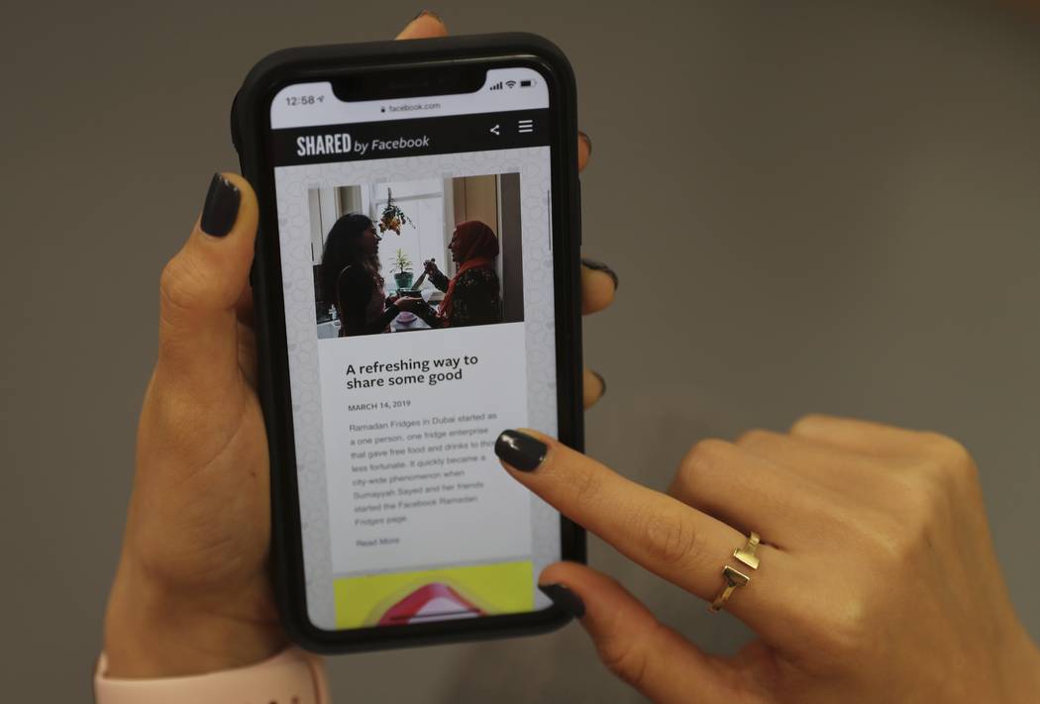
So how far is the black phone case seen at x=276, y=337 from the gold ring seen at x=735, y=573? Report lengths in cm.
12.0
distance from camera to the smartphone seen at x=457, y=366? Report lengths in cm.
33.6
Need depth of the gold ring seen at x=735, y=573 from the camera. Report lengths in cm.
30.0
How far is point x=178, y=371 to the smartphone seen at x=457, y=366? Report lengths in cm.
6.6
